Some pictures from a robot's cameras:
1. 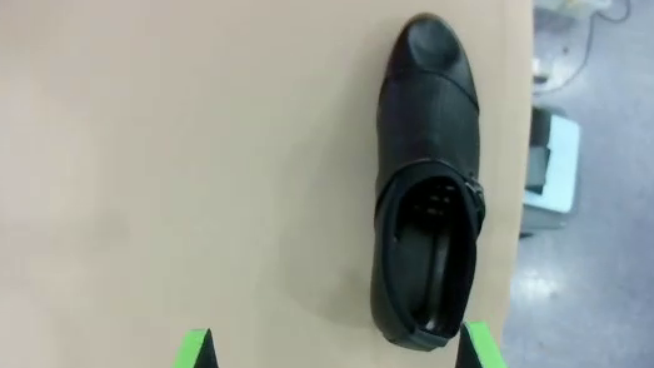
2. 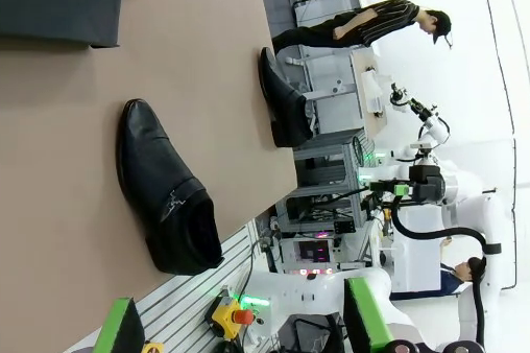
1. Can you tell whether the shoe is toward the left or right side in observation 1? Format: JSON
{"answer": "right"}
